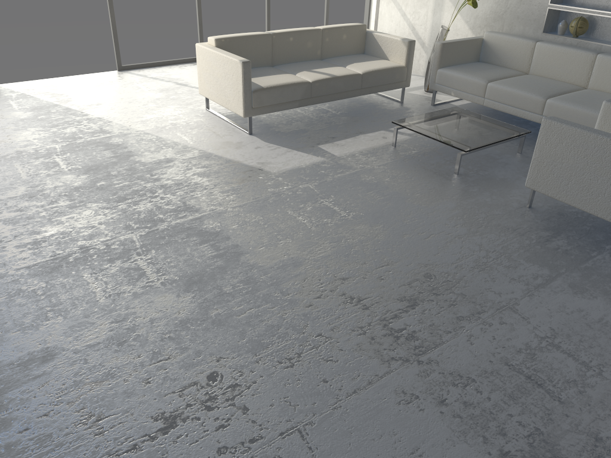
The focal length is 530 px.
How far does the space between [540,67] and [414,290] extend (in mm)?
3278

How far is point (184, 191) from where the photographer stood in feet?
11.1

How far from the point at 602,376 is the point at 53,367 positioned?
215 centimetres

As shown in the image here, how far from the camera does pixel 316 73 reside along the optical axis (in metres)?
4.63

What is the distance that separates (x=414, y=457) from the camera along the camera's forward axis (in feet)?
5.73

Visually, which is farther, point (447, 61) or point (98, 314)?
point (447, 61)

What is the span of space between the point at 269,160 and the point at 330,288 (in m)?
1.60

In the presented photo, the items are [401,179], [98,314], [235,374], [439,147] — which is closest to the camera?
[235,374]

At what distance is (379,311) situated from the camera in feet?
7.86

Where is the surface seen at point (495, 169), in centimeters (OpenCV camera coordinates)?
(139, -44, 386)

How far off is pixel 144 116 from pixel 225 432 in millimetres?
3483

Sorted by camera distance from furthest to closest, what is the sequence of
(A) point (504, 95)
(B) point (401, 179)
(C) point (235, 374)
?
(A) point (504, 95), (B) point (401, 179), (C) point (235, 374)

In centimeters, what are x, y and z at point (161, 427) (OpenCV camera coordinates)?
(-49, 68, 181)

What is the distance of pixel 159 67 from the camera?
20.3 feet

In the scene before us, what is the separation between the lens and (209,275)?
102 inches

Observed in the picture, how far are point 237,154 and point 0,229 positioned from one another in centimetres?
167

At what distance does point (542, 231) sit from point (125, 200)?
250 cm

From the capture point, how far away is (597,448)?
70.8 inches

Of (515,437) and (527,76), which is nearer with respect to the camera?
(515,437)

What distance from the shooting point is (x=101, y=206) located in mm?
3179

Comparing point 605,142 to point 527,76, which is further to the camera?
point 527,76

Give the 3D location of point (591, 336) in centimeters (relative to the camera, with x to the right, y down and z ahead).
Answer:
(124, 46, 230)

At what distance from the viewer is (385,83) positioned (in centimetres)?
495
